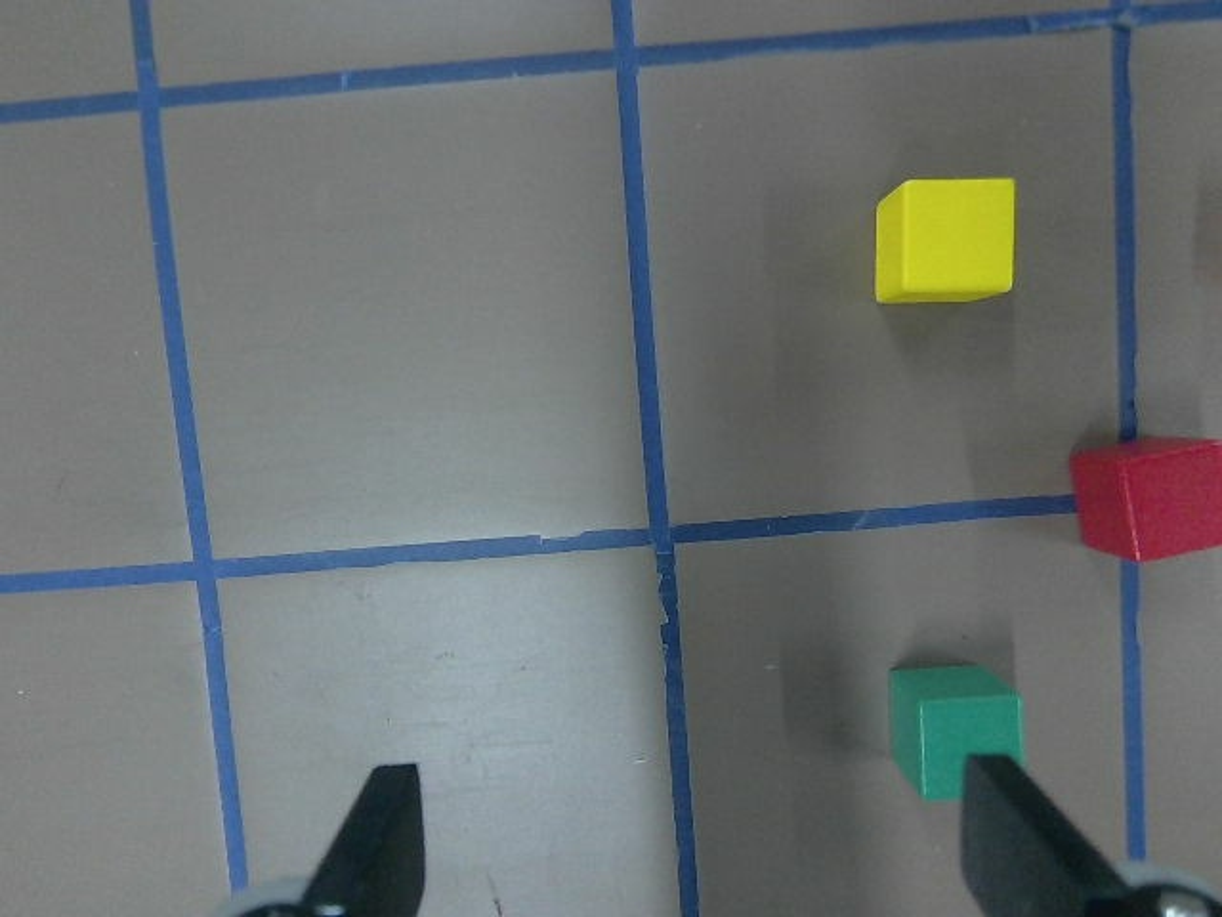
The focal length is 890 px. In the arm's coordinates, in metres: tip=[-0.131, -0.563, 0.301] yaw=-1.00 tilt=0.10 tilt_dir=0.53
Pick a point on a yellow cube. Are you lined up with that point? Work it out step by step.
Yellow cube: at (944, 239)
Spot straight below the gripper: (643, 564)
Error right in the image ≈ 0.136 m
Error up in the image ≈ 0.151 m
Image right, in the arm's axes = (cos(yaw), sin(yaw)) = (cos(-1.00), sin(-1.00)) = (0.540, -0.841)
Image up, in the arm's axes = (-sin(yaw), cos(yaw)) = (0.841, 0.540)
Move = error right × image right + error up × image up = 0.136 × (0.540, -0.841) + 0.151 × (0.841, 0.540) = (0.200, -0.033) m
New position = tip + move = (-0.131, -0.563) + (0.200, -0.033) = (0.069, -0.596) m
Distance to move = √(0.200² + (-0.033)²) = 0.203 m
Lined up (within 0.02 m)? 0.203 ≥ 0.02, so no
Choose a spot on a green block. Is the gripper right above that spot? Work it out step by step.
Green block: at (951, 711)
Spot straight below the gripper: (643, 564)
Error right in the image ≈ 0.142 m
Error up in the image ≈ -0.065 m
Image right, in the arm's axes = (cos(yaw), sin(yaw)) = (cos(-1.00), sin(-1.00)) = (0.540, -0.841)
Image up, in the arm's axes = (-sin(yaw), cos(yaw)) = (0.841, 0.540)
Move = error right × image right + error up × image up = 0.142 × (0.540, -0.841) + (-0.065) × (0.841, 0.540) = (0.022, -0.155) m
New position = tip + move = (-0.131, -0.563) + (0.022, -0.155) = (-0.109, -0.718) m
Distance to move = √(0.022² + (-0.155)²) = 0.157 m
Lined up (within 0.02 m)? 0.157 ≥ 0.02, so no
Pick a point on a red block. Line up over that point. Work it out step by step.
Red block: at (1148, 491)
Spot straight below the gripper: (643, 564)
Error right in the image ≈ 0.231 m
Error up in the image ≈ 0.036 m
Image right, in the arm's axes = (cos(yaw), sin(yaw)) = (cos(-1.00), sin(-1.00)) = (0.540, -0.841)
Image up, in the arm's axes = (-sin(yaw), cos(yaw)) = (0.841, 0.540)
Move = error right × image right + error up × image up = 0.231 × (0.540, -0.841) + 0.036 × (0.841, 0.540) = (0.155, -0.175) m
New position = tip + move = (-0.131, -0.563) + (0.155, -0.175) = (0.024, -0.738) m
Distance to move = √(0.155² + (-0.175)²) = 0.234 m
Lined up before moving (within 0.02 m)? 0.234 ≥ 0.02, so no
